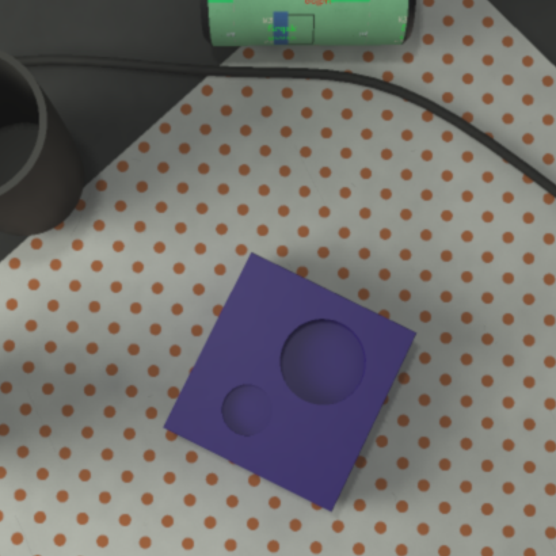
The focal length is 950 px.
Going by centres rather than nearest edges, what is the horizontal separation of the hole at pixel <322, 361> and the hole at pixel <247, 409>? 2.0 in
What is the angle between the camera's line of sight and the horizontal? 82°
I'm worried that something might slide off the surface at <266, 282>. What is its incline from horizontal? 0°
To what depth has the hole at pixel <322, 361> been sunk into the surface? 0.4 in
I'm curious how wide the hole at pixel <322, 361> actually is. 1.9 in
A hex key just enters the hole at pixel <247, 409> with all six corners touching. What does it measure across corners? 1.1 in
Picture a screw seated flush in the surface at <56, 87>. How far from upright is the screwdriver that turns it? 0°
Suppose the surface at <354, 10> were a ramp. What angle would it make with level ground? 47°
